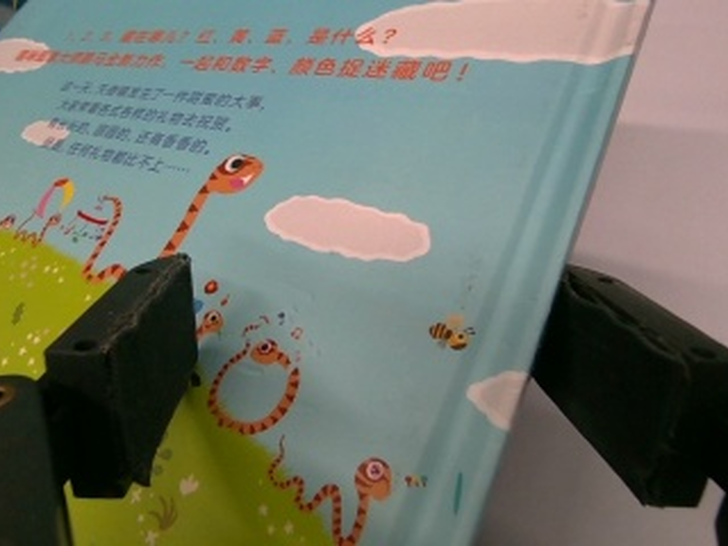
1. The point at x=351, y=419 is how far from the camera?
84 millimeters.
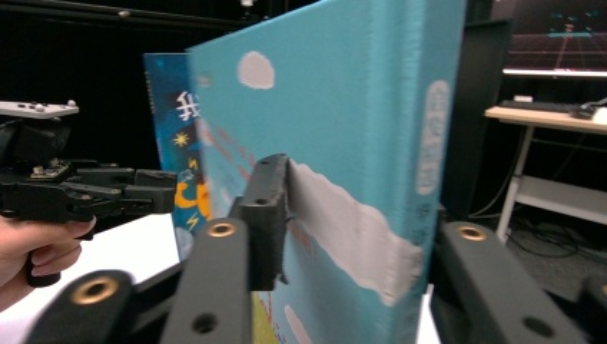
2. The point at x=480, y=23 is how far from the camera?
1443 millimeters.
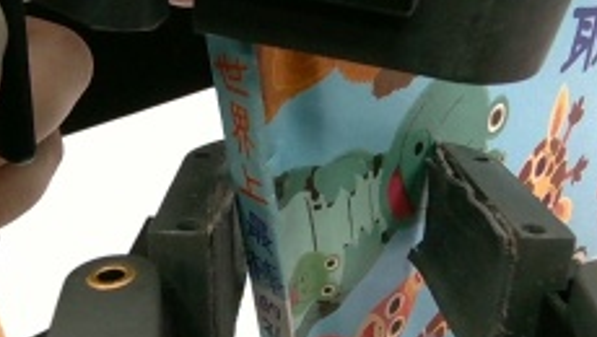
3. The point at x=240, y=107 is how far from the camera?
81 millimeters.
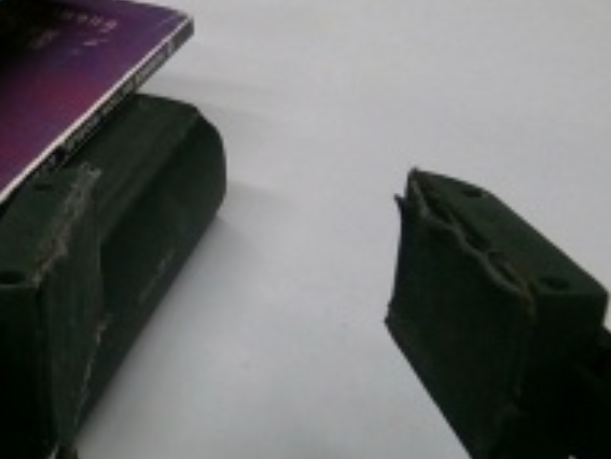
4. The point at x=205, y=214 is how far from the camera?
191 millimeters.
